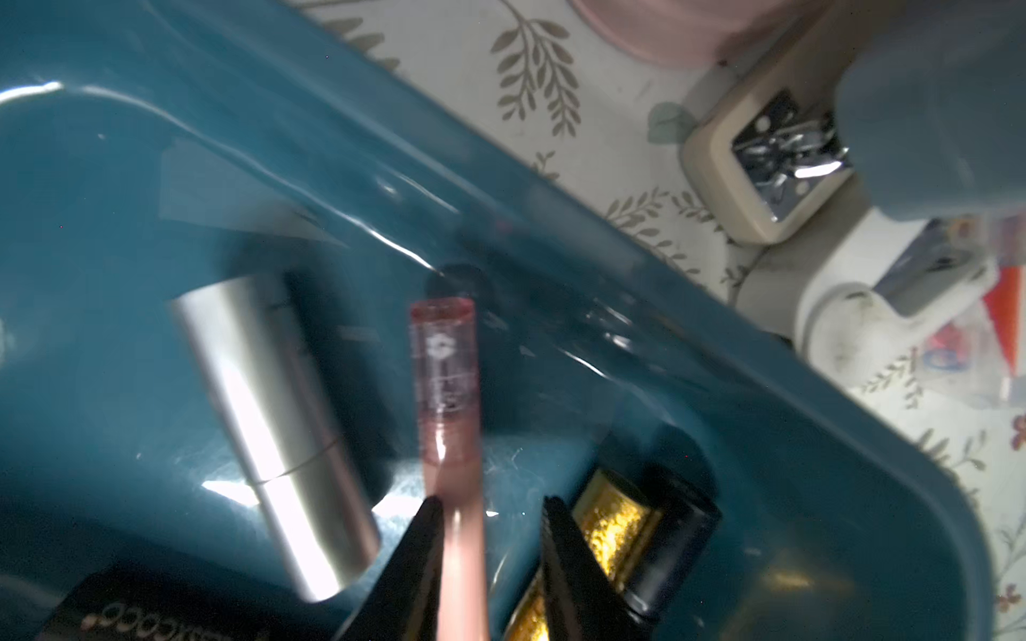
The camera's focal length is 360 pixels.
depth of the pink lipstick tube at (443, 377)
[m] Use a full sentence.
Along the camera's viewing axis, the pink lipstick tube at (443, 377) is 0.087 m out.

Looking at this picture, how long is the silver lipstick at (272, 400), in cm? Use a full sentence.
The longest side of the silver lipstick at (272, 400) is approximately 7.7 cm.

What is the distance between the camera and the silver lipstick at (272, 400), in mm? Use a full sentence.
Looking through the camera, the silver lipstick at (272, 400) is about 83 mm away.

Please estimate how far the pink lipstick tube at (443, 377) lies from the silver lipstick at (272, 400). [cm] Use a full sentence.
The distance separating the pink lipstick tube at (443, 377) and the silver lipstick at (272, 400) is roughly 3.9 cm.

